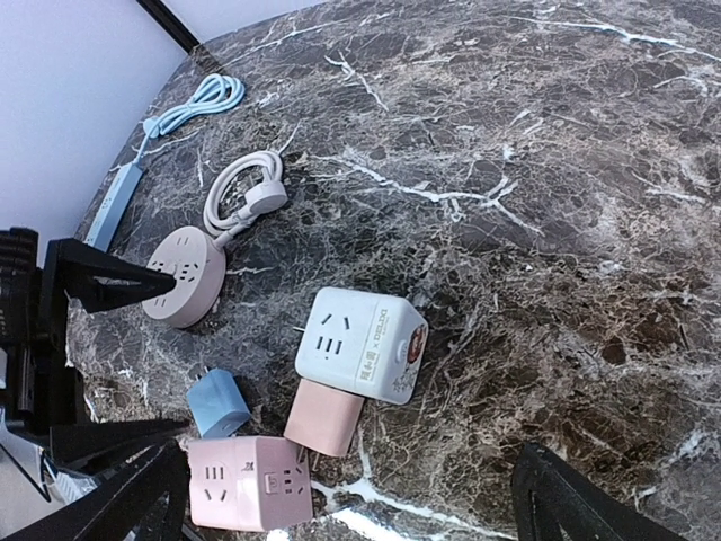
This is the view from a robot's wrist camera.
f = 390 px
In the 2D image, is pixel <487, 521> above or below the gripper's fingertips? Below.
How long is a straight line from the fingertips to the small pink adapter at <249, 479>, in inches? ~5.3 inches.
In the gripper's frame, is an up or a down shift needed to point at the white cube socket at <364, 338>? Down.
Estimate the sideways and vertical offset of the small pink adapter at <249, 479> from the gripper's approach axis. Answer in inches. 2.3 inches to the left; 4.1 inches down.
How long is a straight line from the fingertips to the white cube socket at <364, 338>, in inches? ~4.4 inches.
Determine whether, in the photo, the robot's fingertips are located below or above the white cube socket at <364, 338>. Below.
